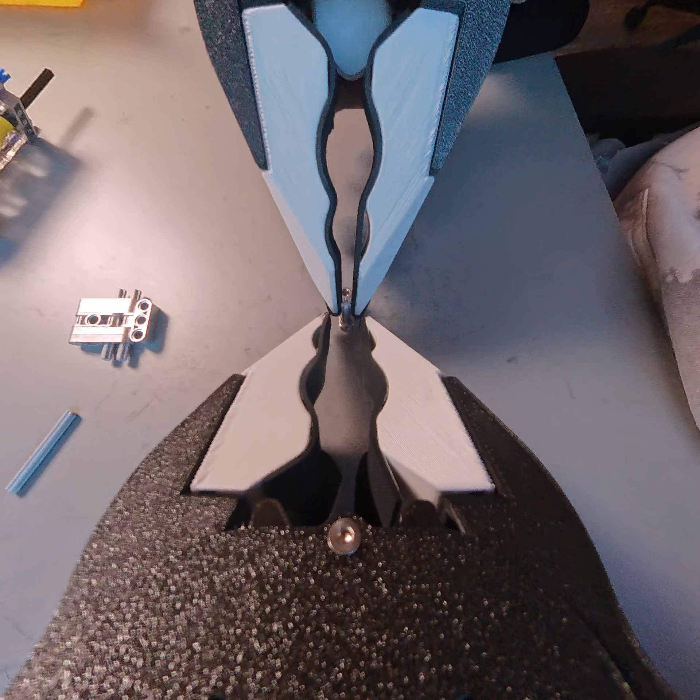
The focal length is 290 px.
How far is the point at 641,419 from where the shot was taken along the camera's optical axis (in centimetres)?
15.1

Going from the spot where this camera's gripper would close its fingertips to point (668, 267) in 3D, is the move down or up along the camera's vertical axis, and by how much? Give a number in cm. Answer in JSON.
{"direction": "up", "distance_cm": 2.9}

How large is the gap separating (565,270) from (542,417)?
9.1 centimetres

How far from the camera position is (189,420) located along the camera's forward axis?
0.079m

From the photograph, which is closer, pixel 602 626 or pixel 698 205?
pixel 602 626

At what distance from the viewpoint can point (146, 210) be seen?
0.592 feet

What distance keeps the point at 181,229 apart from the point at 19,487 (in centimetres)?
15.0

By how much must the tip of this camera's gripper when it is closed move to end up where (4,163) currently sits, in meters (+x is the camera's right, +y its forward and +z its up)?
(-0.216, 0.031, 0.102)

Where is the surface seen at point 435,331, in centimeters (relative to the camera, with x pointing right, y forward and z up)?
(4.8, 16.3, 1.0)

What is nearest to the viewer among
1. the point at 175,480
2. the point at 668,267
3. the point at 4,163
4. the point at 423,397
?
the point at 175,480

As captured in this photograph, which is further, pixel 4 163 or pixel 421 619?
pixel 4 163

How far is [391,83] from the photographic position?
94mm

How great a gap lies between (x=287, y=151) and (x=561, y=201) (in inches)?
7.16

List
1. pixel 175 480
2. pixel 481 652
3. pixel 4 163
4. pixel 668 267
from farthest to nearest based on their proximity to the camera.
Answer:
pixel 4 163
pixel 668 267
pixel 175 480
pixel 481 652

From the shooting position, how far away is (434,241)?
17.9cm

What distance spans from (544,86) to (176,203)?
27.6 cm

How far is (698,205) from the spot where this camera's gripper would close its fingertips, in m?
0.213

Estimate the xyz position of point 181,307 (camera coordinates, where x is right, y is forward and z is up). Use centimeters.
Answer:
(-9.4, 16.3, 2.3)

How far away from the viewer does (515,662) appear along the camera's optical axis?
3.9cm

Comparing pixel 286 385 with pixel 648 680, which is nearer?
pixel 648 680

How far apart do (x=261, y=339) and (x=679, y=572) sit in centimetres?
22.3

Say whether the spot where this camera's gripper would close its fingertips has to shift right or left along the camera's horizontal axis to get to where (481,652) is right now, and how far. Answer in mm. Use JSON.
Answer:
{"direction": "right", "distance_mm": 18}

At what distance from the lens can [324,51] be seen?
9.1 centimetres

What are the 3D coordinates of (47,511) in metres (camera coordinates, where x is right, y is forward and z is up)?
(-0.137, 0.133, -0.073)

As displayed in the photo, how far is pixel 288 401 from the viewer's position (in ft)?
0.283

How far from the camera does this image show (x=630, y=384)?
0.511 ft

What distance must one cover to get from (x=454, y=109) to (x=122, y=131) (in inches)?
8.79
